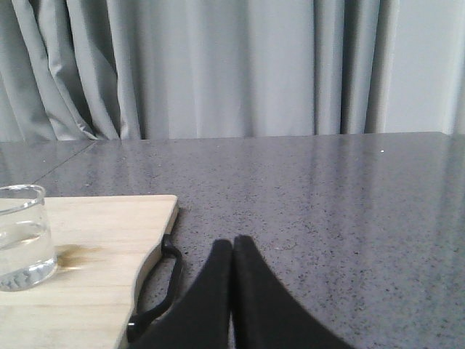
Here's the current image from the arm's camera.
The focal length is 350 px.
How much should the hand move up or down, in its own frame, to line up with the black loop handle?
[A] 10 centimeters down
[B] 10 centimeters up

[A]

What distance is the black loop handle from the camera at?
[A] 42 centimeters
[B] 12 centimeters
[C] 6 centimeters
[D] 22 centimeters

[D]

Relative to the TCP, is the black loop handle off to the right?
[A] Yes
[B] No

[B]

